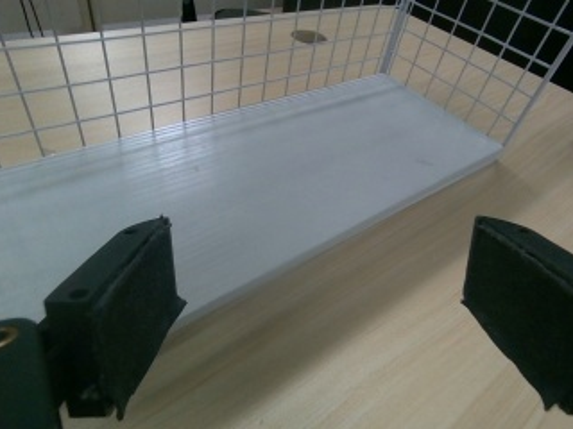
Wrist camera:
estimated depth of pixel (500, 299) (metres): 0.085
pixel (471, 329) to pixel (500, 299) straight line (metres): 0.164
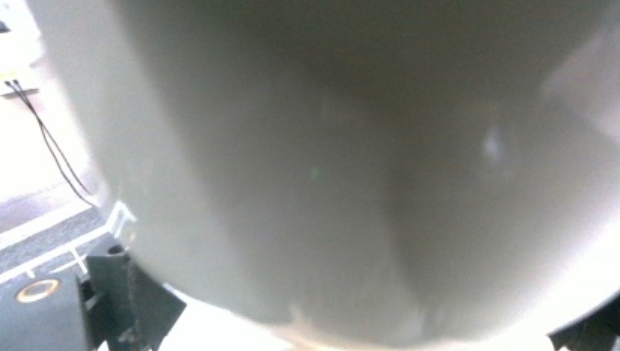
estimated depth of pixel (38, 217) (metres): 1.445
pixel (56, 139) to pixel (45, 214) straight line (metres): 0.386
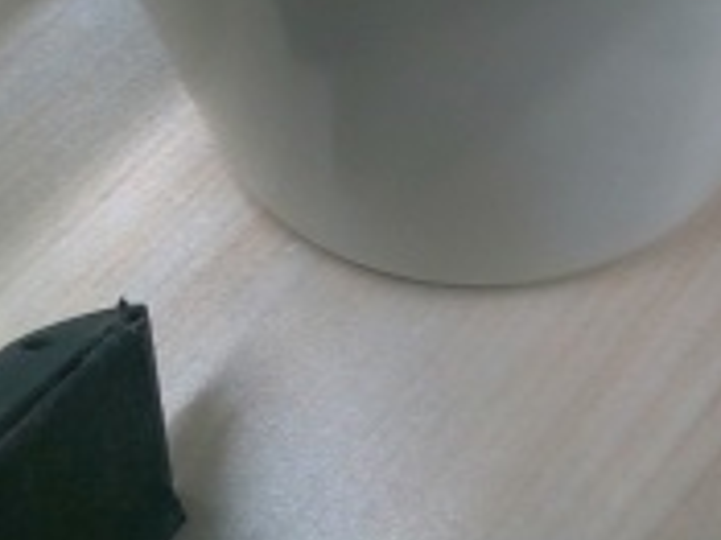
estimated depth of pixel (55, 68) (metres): 0.133
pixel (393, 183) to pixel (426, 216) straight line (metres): 0.007
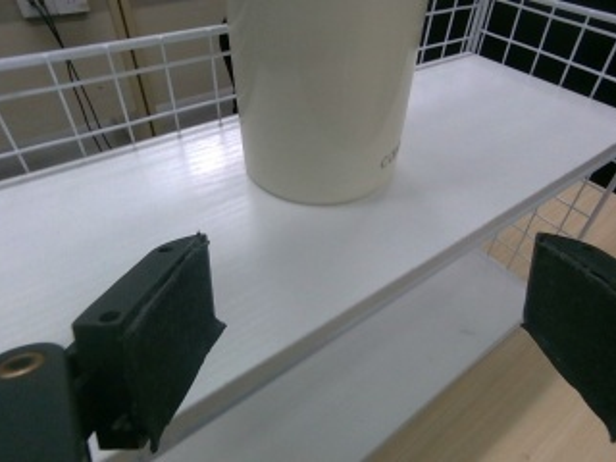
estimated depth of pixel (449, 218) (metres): 0.187
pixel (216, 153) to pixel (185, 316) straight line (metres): 0.155
